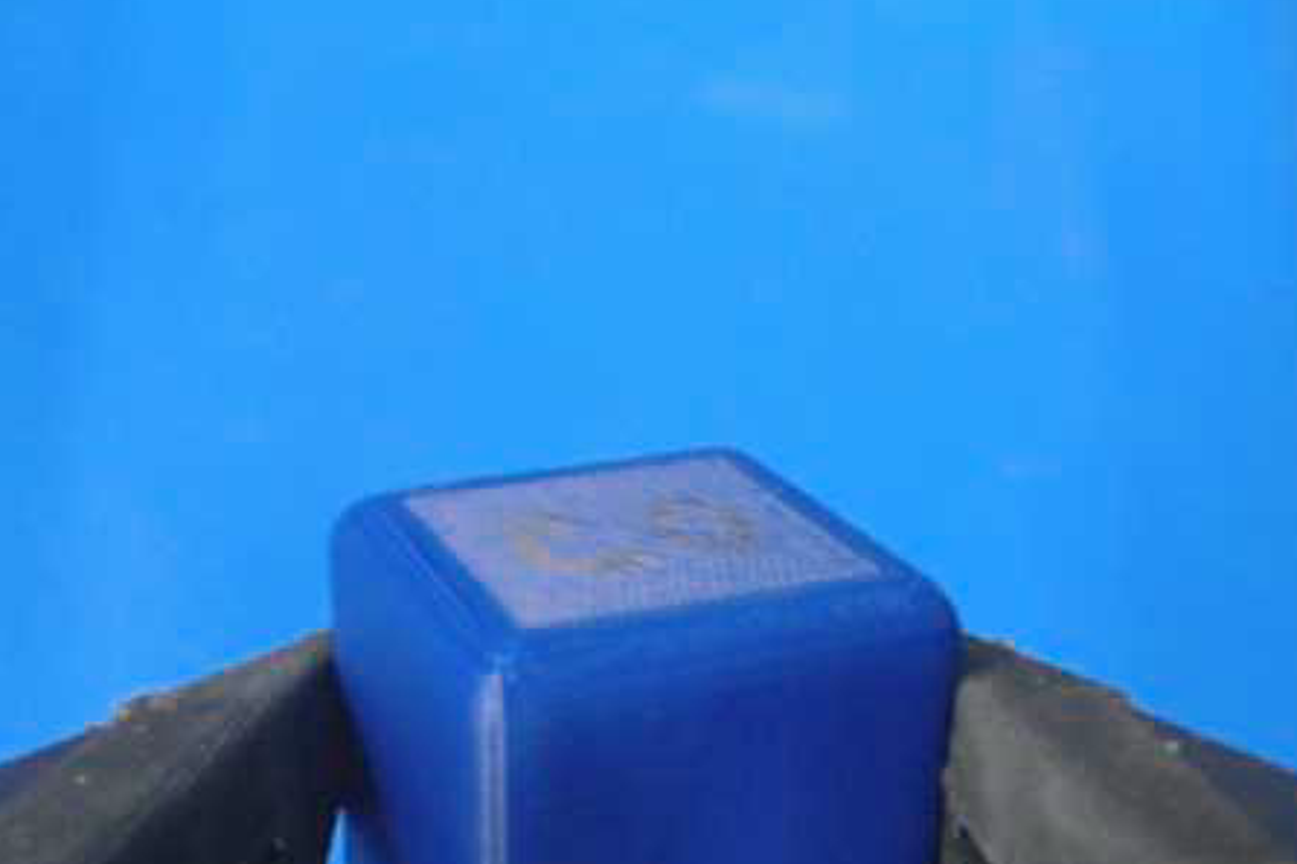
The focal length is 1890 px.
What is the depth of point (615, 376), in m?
0.38
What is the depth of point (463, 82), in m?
0.39
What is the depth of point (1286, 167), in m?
0.41
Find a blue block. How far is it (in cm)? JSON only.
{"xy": [635, 789], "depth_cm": 13.3}
